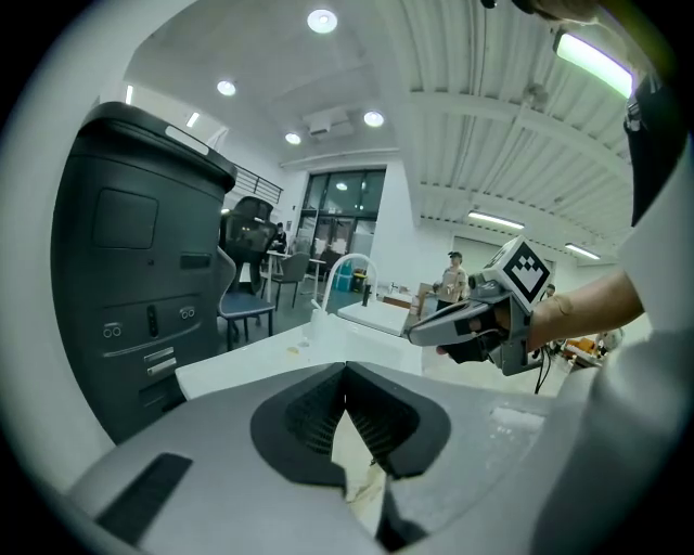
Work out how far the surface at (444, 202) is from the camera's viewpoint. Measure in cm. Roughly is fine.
That's 308cm.

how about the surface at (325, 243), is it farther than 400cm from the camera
yes

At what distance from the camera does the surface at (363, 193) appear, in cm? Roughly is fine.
Depth: 524cm.

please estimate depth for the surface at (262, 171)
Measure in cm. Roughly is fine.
Depth: 519cm.

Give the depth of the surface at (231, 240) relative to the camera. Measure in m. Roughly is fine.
Roughly 1.03m.

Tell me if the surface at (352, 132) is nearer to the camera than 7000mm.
yes

